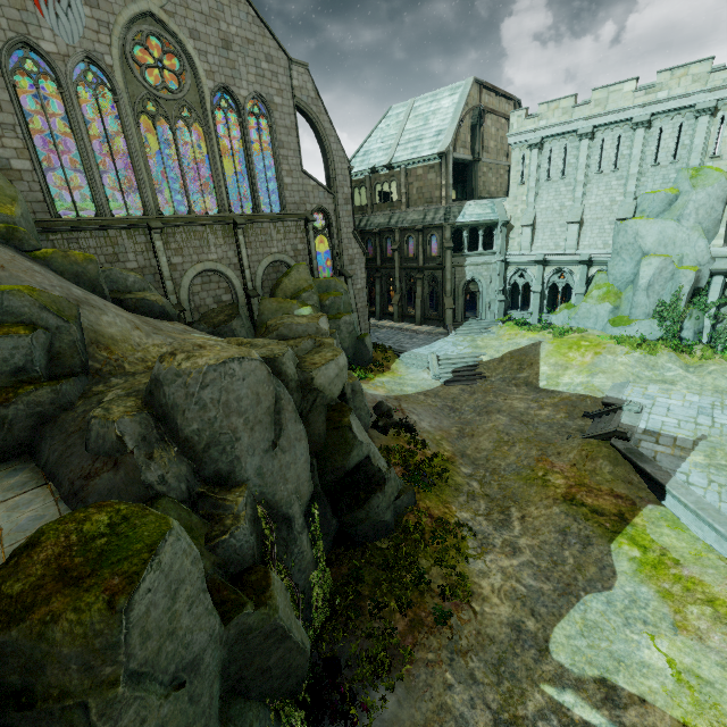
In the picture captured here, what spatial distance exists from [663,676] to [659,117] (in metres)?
29.6

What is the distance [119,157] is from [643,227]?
5205cm

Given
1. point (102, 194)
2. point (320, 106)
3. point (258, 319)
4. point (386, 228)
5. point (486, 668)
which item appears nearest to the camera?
point (486, 668)

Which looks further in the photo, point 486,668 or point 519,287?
point 519,287

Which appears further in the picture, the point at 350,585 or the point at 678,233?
the point at 678,233

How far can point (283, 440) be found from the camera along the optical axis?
9.35 meters

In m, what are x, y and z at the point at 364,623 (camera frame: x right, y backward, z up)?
(0.02, -10.55, -7.54)

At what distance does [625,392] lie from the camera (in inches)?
781

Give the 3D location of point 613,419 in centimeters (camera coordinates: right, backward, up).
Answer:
(1194, -1733, -268)

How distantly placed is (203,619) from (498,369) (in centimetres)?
2321

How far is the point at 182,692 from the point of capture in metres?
5.11

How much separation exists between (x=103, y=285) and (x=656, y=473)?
22.6 metres

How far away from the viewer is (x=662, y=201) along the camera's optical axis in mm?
23406

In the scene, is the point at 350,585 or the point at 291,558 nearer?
the point at 291,558

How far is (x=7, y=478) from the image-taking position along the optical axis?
25.7 feet

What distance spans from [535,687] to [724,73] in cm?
3179

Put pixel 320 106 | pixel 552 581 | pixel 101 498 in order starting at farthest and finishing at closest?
pixel 320 106, pixel 552 581, pixel 101 498

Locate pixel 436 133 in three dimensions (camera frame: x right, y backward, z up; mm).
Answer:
(6321, -31359, 19845)

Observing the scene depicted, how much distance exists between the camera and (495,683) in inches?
355

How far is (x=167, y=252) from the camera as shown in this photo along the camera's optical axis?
2016 centimetres

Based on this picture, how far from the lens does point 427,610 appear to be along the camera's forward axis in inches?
423

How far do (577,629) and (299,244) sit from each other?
25.2m

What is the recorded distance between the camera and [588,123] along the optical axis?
1001 inches
